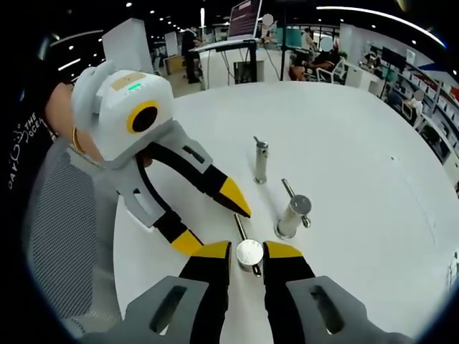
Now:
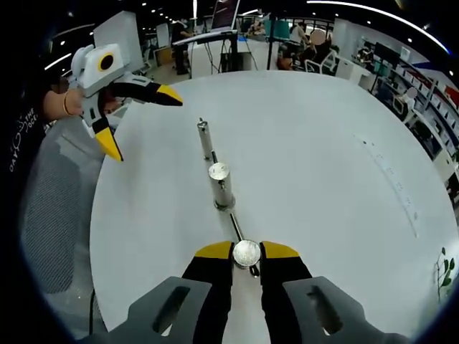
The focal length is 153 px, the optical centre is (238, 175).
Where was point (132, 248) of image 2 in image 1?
hidden
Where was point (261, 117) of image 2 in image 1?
[302, 135]
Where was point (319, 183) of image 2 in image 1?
[363, 204]
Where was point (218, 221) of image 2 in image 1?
hidden
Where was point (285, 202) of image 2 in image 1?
[339, 226]
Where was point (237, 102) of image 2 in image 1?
[272, 116]
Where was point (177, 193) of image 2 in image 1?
[229, 221]
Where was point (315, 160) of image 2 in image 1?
[357, 180]
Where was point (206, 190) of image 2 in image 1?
[263, 218]
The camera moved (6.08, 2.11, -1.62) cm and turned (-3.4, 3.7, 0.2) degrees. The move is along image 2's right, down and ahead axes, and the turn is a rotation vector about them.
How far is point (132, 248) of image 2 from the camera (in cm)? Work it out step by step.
Match in image 1: hidden, so can't triangulate
Depth ≈ 14.7 cm
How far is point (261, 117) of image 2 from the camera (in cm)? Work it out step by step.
Match in image 1: (302, 135)
Lens distortion: too large to triangulate
Depth ≈ 29.7 cm
